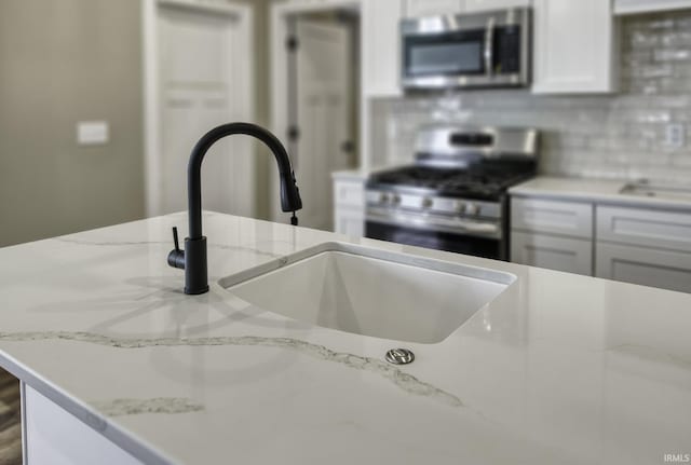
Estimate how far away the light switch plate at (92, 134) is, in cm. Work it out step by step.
Edge pixels: (76, 132), (109, 132)
Real size ~ 20.3 cm
Apparent size = 109 - 76 = 33 px
Focal length ~ 610 px
Distance from the camera = focal length * real size / apparent size = 610 * 20.3 / 33 = 375.2 cm
